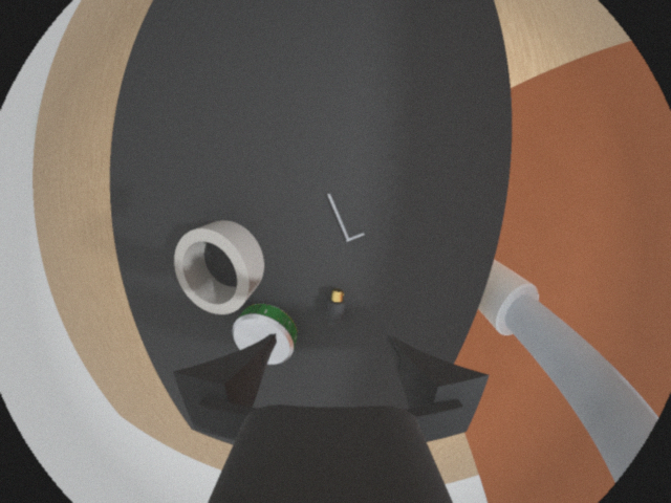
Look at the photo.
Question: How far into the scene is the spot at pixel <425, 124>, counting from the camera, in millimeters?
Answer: 209mm from the camera.

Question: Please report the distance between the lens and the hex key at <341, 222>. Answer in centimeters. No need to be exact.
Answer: About 24cm from the camera.

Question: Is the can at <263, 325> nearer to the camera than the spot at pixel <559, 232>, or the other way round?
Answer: The can at <263, 325>.

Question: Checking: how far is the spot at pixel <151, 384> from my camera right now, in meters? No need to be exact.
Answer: Looks like 1.52m.

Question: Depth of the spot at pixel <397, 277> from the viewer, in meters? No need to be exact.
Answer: I'd say 0.26m.

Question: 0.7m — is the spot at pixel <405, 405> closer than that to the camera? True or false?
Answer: True.

